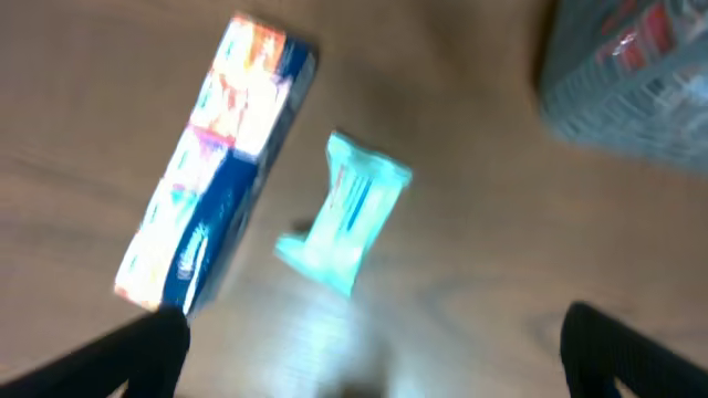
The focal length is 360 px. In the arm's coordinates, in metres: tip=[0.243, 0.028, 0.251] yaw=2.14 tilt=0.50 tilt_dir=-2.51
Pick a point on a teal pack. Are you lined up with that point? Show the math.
Teal pack: pixel (349, 216)
Where the gripper would land: (363, 245)
Error right in the image ~ -0.014 m
Error up in the image ~ 0.027 m
Image right, in the arm's axes = (cos(yaw), sin(yaw)) = (cos(2.14), sin(2.14)) = (-0.539, 0.842)
Image up, in the arm's axes = (-sin(yaw), cos(yaw)) = (-0.842, -0.539)
Move = error right * image right + error up * image up = -0.014 * (-0.539, 0.842) + 0.027 * (-0.842, -0.539) = (-0.015, -0.026) m
Target = tip + move = (0.243, 0.028) + (-0.015, -0.026) = (0.228, 0.002) m
Length of the move = sqrt((-0.015)**2 + (-0.026)**2) = 0.030 m
Lined up (within 0.02 m)? 0.030 >= 0.02, so no
